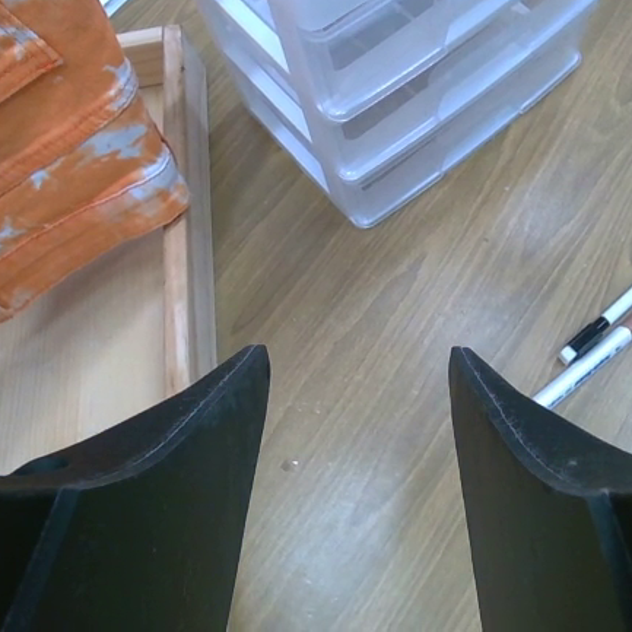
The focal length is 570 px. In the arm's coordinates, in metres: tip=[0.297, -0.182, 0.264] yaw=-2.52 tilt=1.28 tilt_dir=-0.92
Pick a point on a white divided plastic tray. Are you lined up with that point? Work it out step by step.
White divided plastic tray: at (370, 197)
Spot straight below the gripper: (410, 463)
Gap right in the image ≈ -0.023 m
Gap up in the image ≈ 0.176 m
Image right, in the arm's axes = (cos(yaw), sin(yaw)) = (cos(-2.52), sin(-2.52)) = (-0.813, -0.582)
Image up, in the arm's axes = (-sin(yaw), cos(yaw)) = (0.582, -0.813)
Move = gap right · image right + gap up · image up = -0.023 · (-0.813, -0.582) + 0.176 · (0.582, -0.813) = (0.121, -0.130) m
Goal = tip + move = (0.297, -0.182) + (0.121, -0.130) = (0.418, -0.312) m
Distance to move = √(0.121² + (-0.130)²) = 0.178 m
Lined up (within 0.02 m)? 0.178 ≥ 0.02, so no
